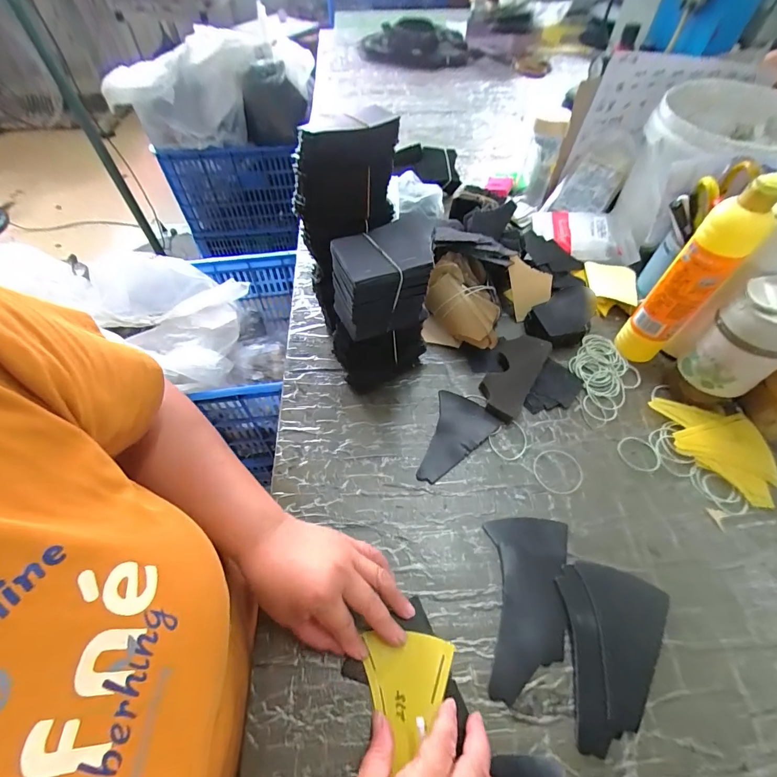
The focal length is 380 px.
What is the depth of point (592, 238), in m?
0.626
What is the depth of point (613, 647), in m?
0.330
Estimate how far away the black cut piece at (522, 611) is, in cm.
36.0
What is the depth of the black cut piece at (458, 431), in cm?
46.3
